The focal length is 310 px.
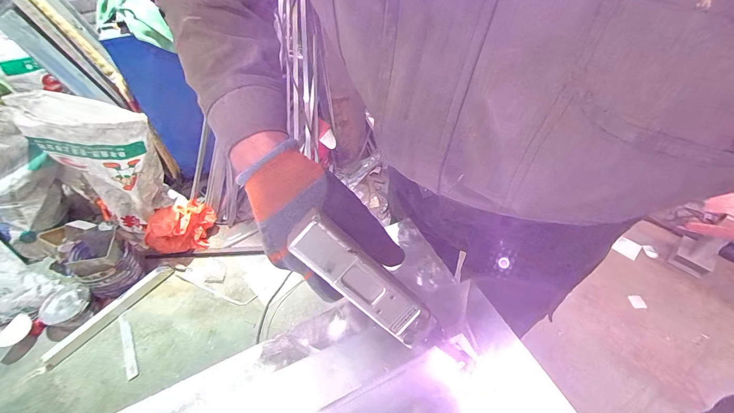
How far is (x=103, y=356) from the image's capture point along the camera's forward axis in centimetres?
117.2

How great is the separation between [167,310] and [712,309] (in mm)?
1997

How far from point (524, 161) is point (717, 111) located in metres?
0.093

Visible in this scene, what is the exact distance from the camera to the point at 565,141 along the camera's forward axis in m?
0.161

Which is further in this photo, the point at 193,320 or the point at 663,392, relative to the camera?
the point at 193,320

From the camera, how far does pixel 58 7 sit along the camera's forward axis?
132.5 cm

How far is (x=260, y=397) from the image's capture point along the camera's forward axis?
1.258 ft

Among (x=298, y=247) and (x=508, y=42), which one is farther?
(x=298, y=247)

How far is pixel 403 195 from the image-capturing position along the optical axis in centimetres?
57.2

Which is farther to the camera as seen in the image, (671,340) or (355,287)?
(671,340)

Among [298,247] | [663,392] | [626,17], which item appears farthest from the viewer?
[663,392]

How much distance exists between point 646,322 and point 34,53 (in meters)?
2.419

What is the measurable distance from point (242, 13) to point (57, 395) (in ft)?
4.963

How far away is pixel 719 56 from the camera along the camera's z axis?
0.319ft

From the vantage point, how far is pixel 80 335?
1.195 m

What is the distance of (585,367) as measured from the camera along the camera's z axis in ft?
3.446

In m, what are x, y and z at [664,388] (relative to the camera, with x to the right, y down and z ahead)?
(0.894, 0.547, 0.947)

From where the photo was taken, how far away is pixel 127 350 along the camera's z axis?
117.9 centimetres

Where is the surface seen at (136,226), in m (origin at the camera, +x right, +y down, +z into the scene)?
(-1.081, 0.095, 1.473)

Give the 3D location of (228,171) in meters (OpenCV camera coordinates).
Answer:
(-0.629, -0.159, 1.432)

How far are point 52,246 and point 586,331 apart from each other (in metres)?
2.265

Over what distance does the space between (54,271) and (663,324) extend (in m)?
2.385

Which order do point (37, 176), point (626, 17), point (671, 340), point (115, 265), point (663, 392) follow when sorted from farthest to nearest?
point (37, 176)
point (115, 265)
point (671, 340)
point (663, 392)
point (626, 17)
